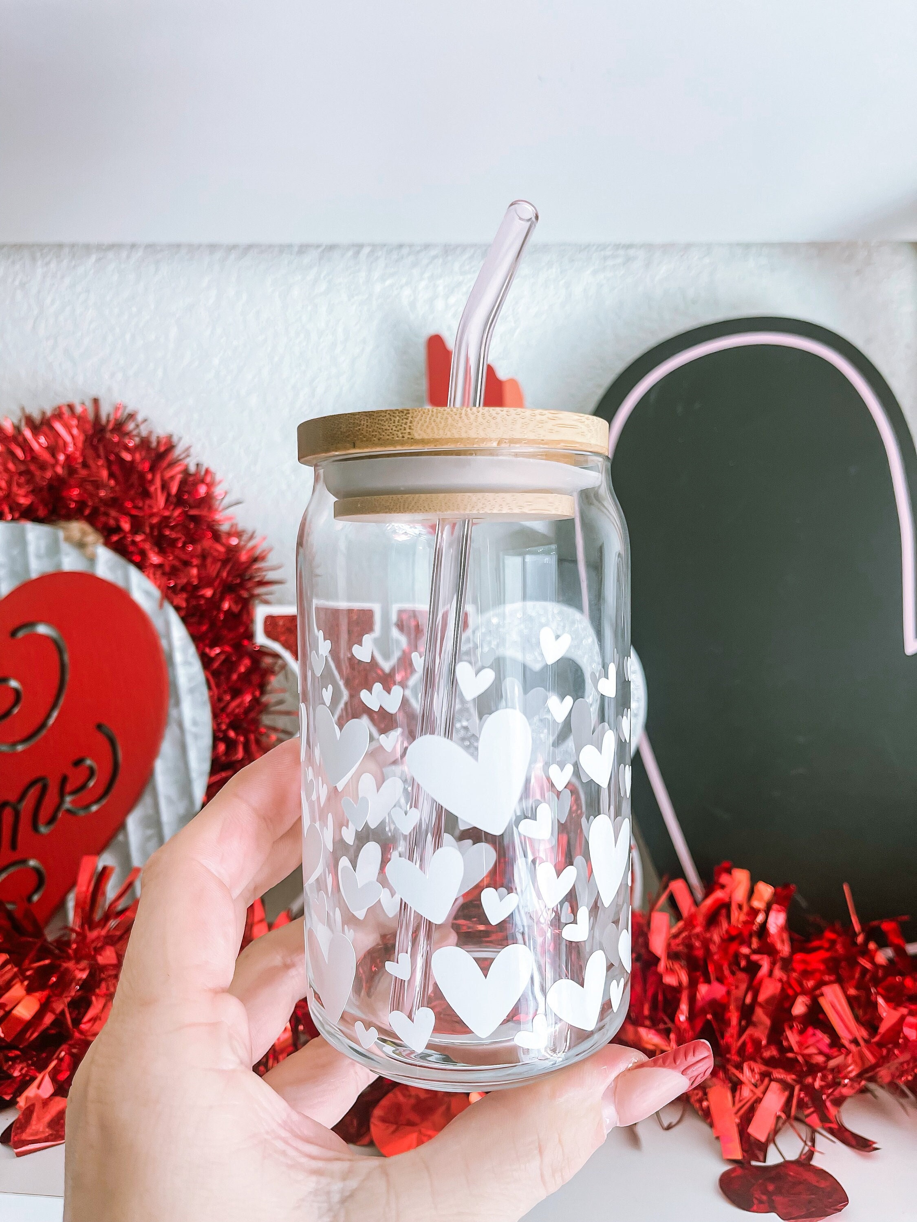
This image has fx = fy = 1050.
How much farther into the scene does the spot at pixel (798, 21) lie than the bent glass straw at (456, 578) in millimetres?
I'd say 40 millimetres.
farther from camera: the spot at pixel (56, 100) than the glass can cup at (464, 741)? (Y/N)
Y
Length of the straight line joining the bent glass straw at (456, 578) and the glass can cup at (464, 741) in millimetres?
Roughly 38 millimetres in a straight line.
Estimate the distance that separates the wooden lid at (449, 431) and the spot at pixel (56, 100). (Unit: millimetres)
I'd say 200 millimetres.
